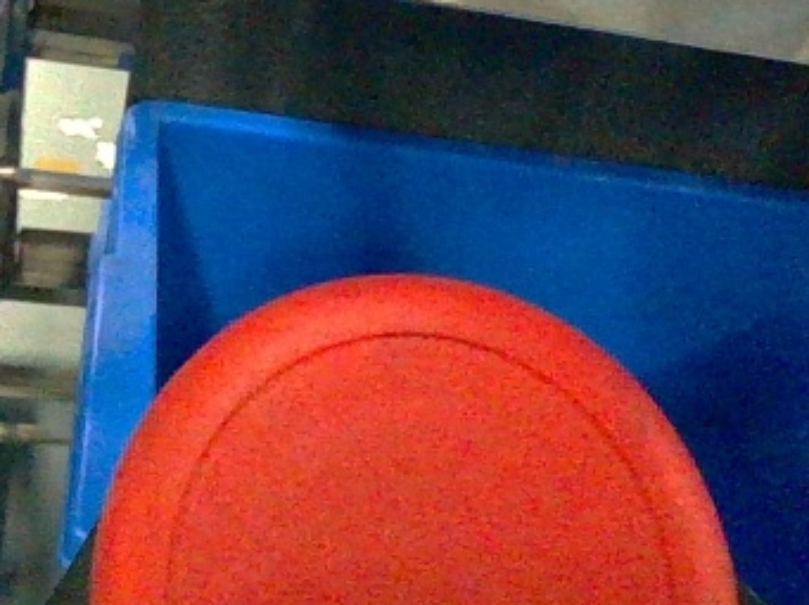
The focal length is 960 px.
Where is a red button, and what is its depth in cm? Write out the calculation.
Position in the image: (413, 520)
Endpoints: (110, 499), (710, 499)
Size in the image = 710 − 110 = 600 px
Physical size ≈ 3.9 cm
Depth = focal length × physical size / size in the image = 960 × 3.9 / 600 = 6.2 cm
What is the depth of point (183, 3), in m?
0.43
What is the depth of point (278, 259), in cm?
48.8
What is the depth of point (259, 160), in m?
0.46
